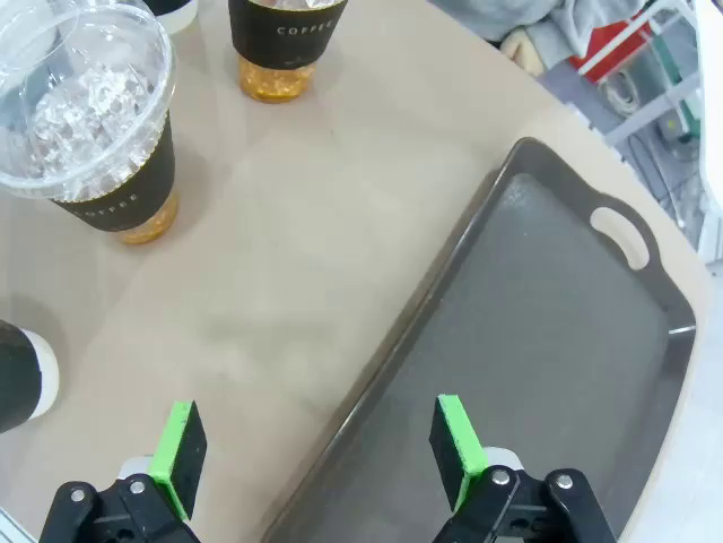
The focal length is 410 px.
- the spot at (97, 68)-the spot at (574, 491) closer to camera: the spot at (574, 491)
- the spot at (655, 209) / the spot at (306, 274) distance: 40.0 cm
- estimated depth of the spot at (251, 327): 25.8 cm
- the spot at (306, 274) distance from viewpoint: 27.3 cm
